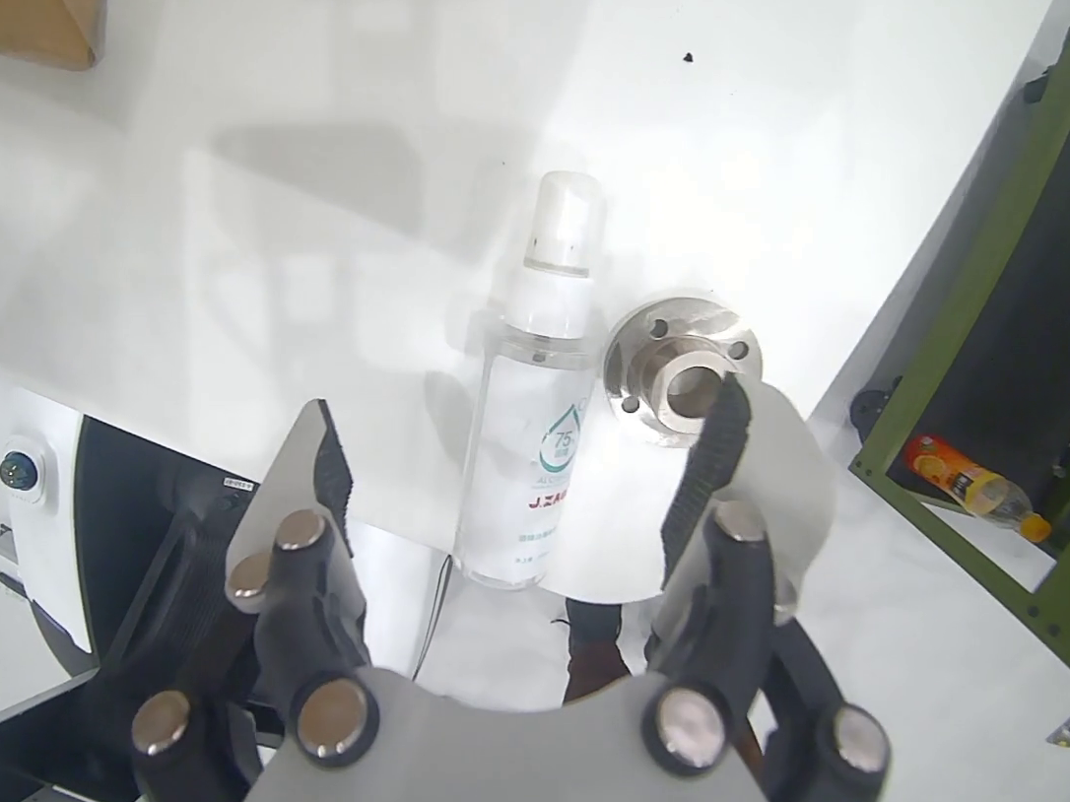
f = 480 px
<question>Jaw opening for the spray bottle at (537, 374)? Roughly is fine.</question>
<answer>The spray bottle at (537, 374) is roughly 0.04 meters across.</answer>
<question>How long is the spray bottle at (537, 374) at its longest point? Roughly is fine.</question>
<answer>The real-world length of the spray bottle at (537, 374) comes to approximately 0.15 meters.</answer>
<question>What's the z-distance of the spray bottle at (537, 374) from the camera? Roughly is fine.</question>
<answer>From the lens, the spray bottle at (537, 374) is about 0.15 meters away.</answer>
<question>How far off is the spray bottle at (537, 374) from the orange bottle at (979, 491)? Roughly is fine.</question>
<answer>Taking depth into account, the orange bottle at (979, 491) and the spray bottle at (537, 374) are 0.78 meters apart.</answer>
